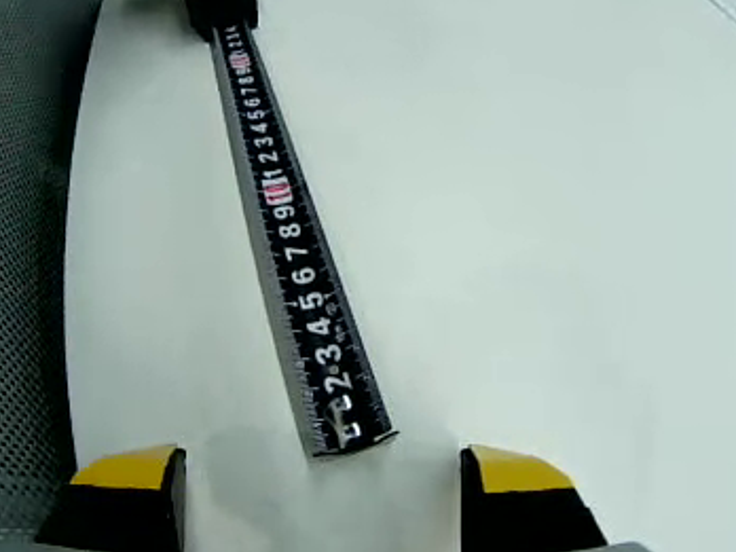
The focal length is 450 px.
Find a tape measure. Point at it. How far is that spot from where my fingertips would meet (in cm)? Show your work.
Where the fingertips would meet: pixel (323, 448), depth ≈ 12.5 cm
Tape measure: pixel (330, 383), depth ≈ 13.8 cm
Ahead = object depth - fingertip depth = 13.8 - 12.5 = 1.3 cm
Right of the fingertips ≈ 0.3 cm
Down from the fingertips ≈ -1.7 cm
Total distance = sqrt(ahead^2 + right^2 + down^2) = sqrt(1.3^2 + 0.3^2 + (-1.7)^2) = 2.2 cm
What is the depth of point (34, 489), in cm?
12.8
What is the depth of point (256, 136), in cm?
20.0
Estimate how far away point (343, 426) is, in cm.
13.0
